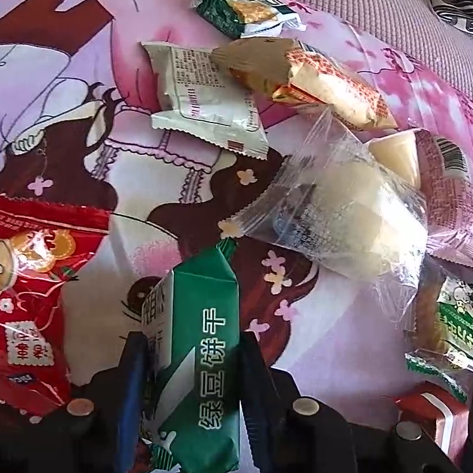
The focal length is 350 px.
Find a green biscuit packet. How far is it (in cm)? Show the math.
Location: (190, 315)
Edges: (154, 363), (236, 361)
Size in the image = √((236 - 154)² + (363 - 361)²) = 82 px
Real size ≈ 2.6 cm
Distance from the camera = focal length · real size / size in the image = 350 · 2.6 / 82 = 11.1 cm
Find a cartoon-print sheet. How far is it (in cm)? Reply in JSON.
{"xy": [14, 79], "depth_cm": 16.4}
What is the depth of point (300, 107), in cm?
16.8
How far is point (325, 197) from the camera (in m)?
0.136
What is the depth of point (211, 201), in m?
0.167
